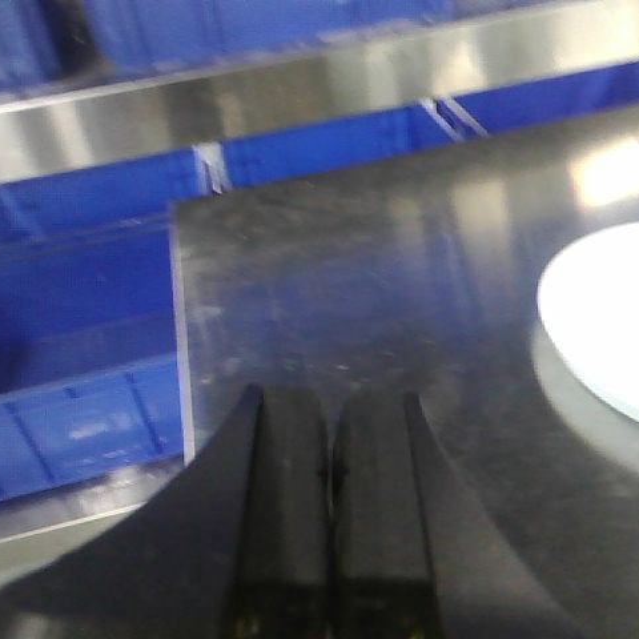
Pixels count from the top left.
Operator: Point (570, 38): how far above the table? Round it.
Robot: Its height is 7 cm.
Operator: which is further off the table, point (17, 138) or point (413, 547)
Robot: It's point (413, 547).
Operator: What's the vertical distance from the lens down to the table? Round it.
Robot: The camera is at 28 cm.
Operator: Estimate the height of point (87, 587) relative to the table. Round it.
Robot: It's 22 cm up.
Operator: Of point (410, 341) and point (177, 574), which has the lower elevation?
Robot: It's point (410, 341).
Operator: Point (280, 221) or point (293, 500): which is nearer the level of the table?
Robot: Point (280, 221) is lower.
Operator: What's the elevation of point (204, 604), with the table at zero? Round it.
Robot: Its height is 22 cm.
